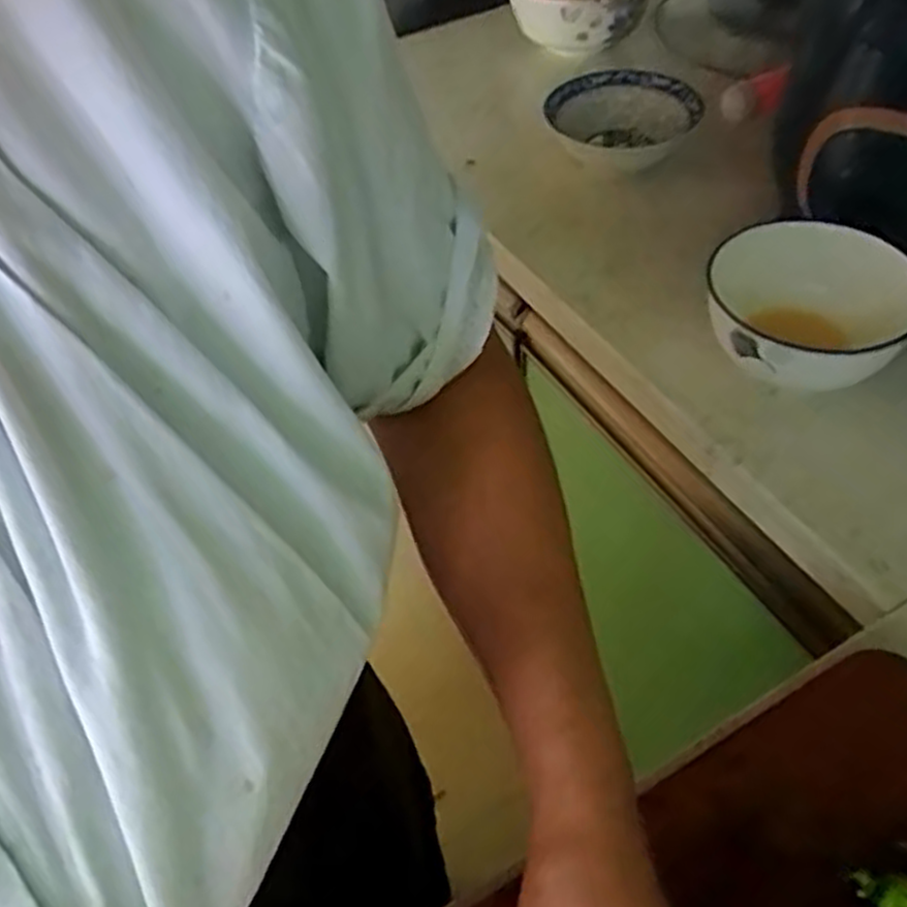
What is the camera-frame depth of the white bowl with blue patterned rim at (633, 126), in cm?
78.6
